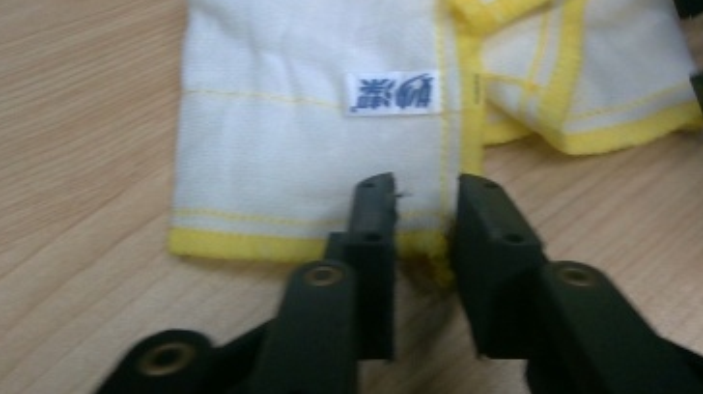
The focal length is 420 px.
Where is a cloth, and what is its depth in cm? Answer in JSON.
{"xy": [296, 130], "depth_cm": 11.7}
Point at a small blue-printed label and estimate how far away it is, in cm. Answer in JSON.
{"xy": [393, 91], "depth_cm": 12.0}
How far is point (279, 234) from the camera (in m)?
0.107
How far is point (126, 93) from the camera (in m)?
0.136
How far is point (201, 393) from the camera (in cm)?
5.4
